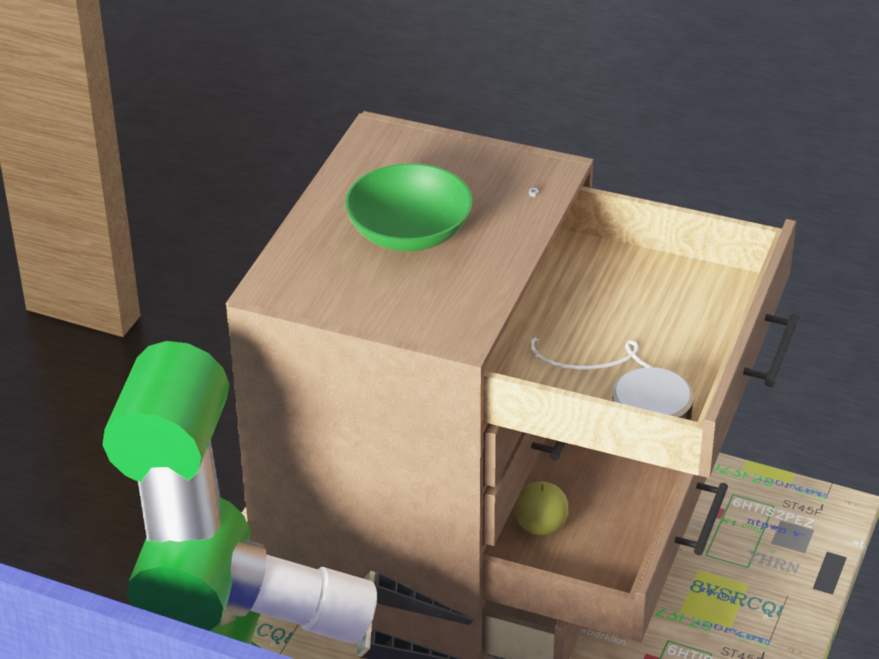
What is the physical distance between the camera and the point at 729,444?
377.0cm

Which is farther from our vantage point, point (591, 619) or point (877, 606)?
point (877, 606)

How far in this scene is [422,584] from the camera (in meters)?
2.41

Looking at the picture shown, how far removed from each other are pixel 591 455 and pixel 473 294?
41.7cm

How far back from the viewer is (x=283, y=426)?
2.33 metres

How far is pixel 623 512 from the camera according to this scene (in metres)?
2.52

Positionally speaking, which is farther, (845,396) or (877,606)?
(845,396)

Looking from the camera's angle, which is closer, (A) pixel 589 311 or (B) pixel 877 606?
(A) pixel 589 311

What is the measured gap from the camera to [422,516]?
2340 mm

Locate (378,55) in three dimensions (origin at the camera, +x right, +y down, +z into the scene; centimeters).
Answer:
(-13.6, -61.6, 473.8)

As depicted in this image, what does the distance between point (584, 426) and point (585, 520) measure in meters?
0.34

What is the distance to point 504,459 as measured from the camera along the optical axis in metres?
2.31

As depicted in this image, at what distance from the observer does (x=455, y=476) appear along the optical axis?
7.481 feet

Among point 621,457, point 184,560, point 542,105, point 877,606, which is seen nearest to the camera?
point 184,560

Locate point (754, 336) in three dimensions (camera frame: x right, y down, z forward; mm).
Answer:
(337, 8, 2256)

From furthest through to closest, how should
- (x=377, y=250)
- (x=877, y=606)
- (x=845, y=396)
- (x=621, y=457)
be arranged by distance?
1. (x=845, y=396)
2. (x=877, y=606)
3. (x=621, y=457)
4. (x=377, y=250)

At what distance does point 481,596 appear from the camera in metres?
2.40

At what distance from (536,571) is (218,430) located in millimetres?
1537

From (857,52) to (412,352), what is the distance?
2796 mm

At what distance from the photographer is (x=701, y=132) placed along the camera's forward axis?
450.1 cm

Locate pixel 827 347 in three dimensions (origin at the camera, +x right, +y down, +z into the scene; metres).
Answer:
(0.730, 0.035, 3.967)

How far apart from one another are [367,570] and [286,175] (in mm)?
2067

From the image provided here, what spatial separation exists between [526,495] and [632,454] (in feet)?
0.98
